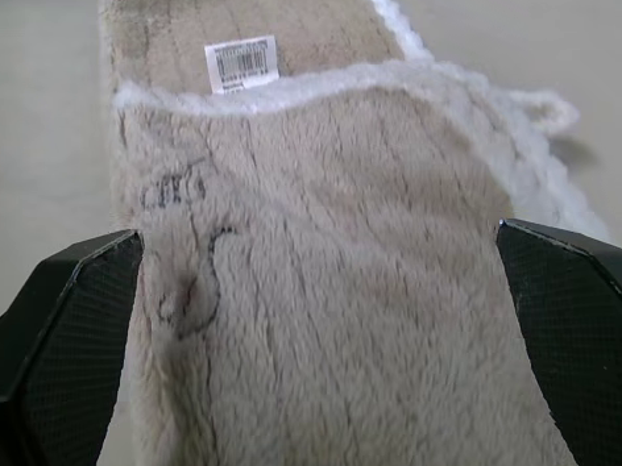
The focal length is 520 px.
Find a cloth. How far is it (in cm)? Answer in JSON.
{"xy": [306, 357], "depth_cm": 10.3}
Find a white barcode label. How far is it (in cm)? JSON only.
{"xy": [241, 63], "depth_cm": 16.2}
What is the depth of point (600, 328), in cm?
7.1
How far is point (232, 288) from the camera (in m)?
0.111
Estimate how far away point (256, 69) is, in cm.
16.4
